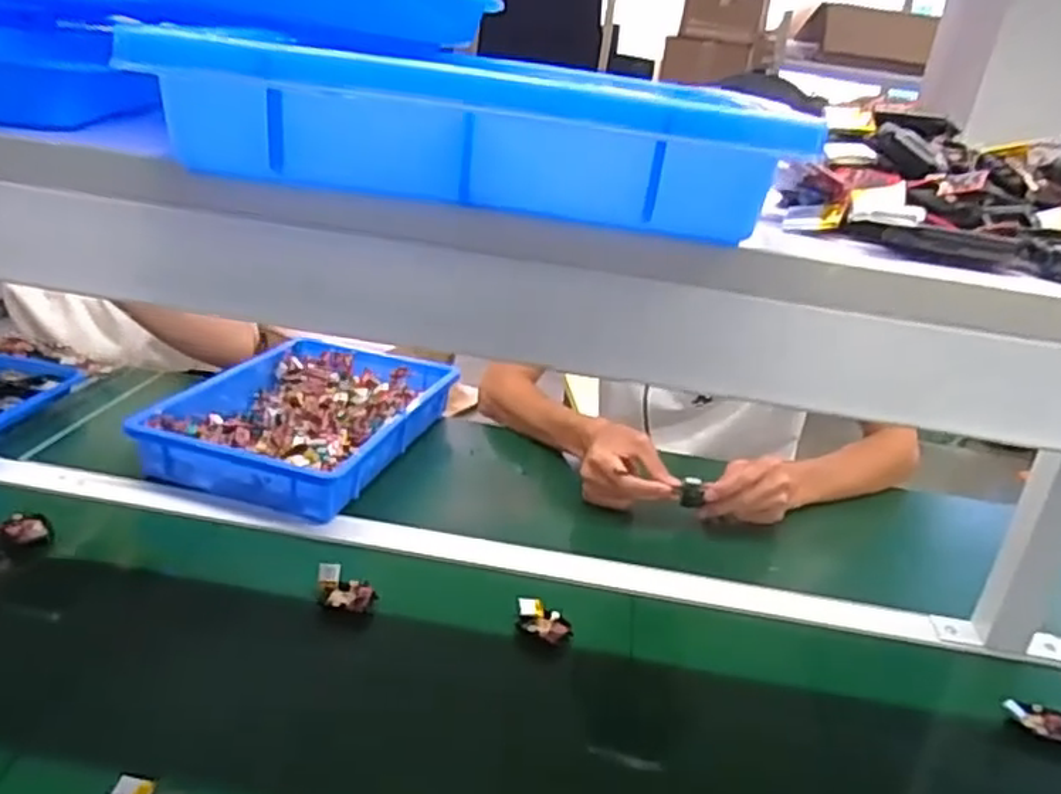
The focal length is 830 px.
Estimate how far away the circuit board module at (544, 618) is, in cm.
74.2
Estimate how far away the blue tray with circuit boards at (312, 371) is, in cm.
101.2
